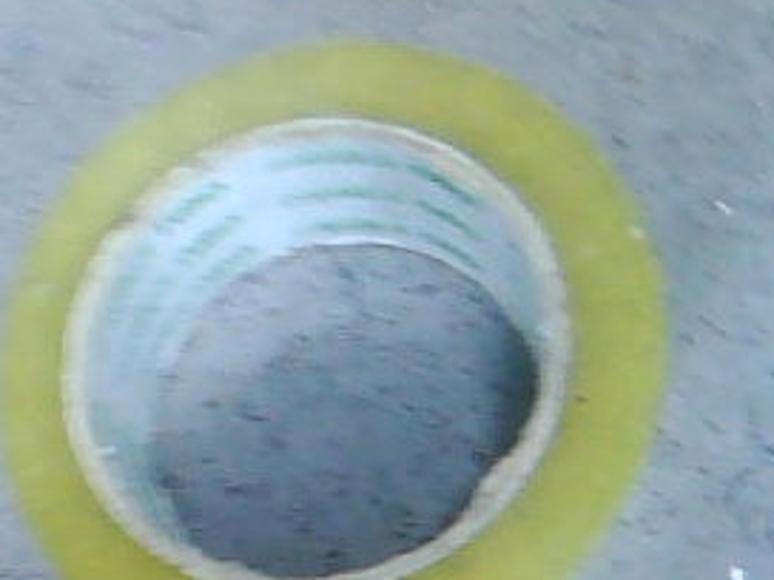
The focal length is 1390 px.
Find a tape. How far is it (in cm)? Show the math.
Location: (345, 143)
Endpoints: (16, 289), (646, 446)
Apparent size = √((646 - 16)² + (446 - 289)²) = 649 px
Actual size ≈ 10.7 cm
Depth = focal length · actual size / apparent size = 1390 · 10.7 / 649 = 22.9 cm
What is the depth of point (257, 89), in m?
0.240
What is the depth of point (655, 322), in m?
0.214
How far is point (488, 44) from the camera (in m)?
0.282
